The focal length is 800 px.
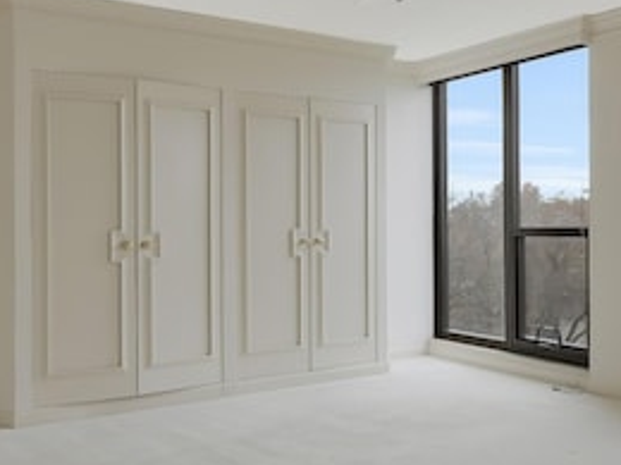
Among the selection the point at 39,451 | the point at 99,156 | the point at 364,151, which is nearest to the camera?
the point at 39,451

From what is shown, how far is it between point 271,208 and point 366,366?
1.34m

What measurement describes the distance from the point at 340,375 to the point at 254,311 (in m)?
0.81

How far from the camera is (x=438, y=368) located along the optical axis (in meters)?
5.95

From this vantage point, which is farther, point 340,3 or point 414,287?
point 414,287

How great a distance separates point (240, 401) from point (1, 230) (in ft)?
5.50

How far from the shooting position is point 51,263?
4.68 m

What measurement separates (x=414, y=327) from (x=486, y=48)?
7.59ft

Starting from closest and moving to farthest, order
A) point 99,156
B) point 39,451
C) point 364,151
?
1. point 39,451
2. point 99,156
3. point 364,151

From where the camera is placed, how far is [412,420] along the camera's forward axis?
14.4 ft

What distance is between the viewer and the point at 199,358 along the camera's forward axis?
200 inches

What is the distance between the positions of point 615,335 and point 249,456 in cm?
243

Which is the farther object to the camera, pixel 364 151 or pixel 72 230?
pixel 364 151

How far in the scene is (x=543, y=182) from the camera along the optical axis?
562cm

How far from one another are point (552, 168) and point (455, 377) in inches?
64.6

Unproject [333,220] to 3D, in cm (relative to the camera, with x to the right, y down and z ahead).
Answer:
(17, -8, 557)

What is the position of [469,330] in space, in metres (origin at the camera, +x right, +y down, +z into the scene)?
(1.29, 0.79, 6.34)

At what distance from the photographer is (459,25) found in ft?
17.9

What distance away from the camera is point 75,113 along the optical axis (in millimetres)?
4743

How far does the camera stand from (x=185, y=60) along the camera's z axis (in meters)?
5.05

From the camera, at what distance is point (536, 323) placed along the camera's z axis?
5.66 meters

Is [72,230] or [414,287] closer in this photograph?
[72,230]

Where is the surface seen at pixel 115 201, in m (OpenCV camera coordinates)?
(-1.10, -0.18, 4.83)
